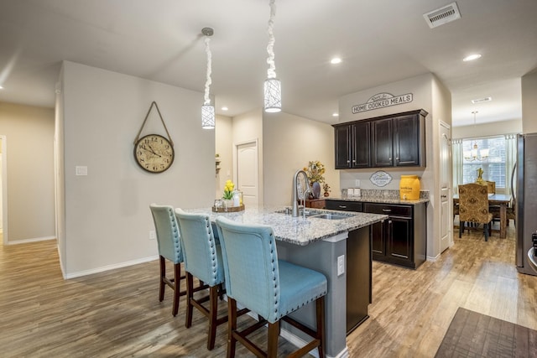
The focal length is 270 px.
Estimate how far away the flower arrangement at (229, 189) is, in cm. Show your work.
Opposite edges: (230, 179), (226, 199)
Actual span ≈ 21.1 cm
Span in pixels = √((230 - 226)² + (199 - 179)²) = 20 px
Distance from the camera = focal length × actual span / span in pixels = 270 × 21.1 / 20 = 284.9 cm
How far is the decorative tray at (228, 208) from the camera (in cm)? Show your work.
Opposite edges: (211, 209), (244, 208)
Actual span ≈ 33.4 cm
Span in pixels = √((244 - 211)² + (209 - 208)²) = 33 px
Distance from the camera = focal length × actual span / span in pixels = 270 × 33.4 / 33 = 273.3 cm
